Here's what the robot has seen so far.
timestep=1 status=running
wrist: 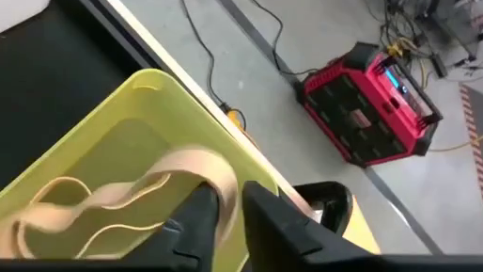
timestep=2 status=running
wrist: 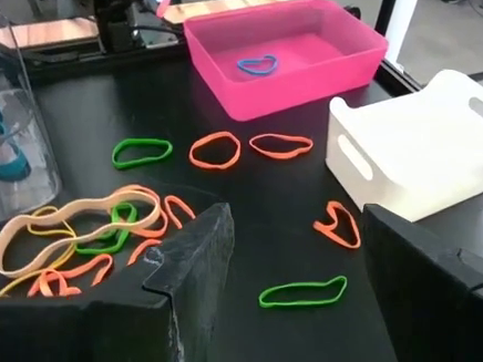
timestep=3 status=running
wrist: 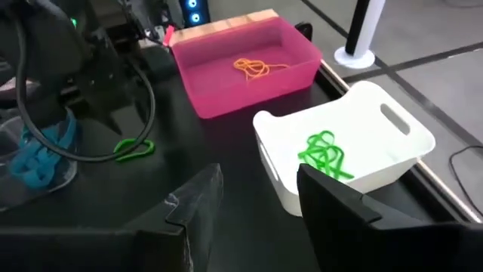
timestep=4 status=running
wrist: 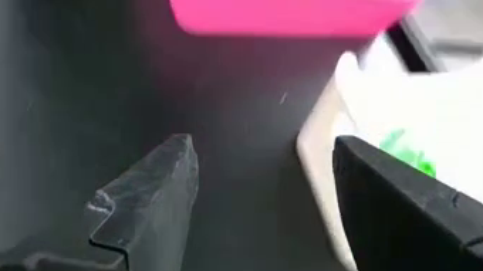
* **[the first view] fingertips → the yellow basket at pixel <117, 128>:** 15cm
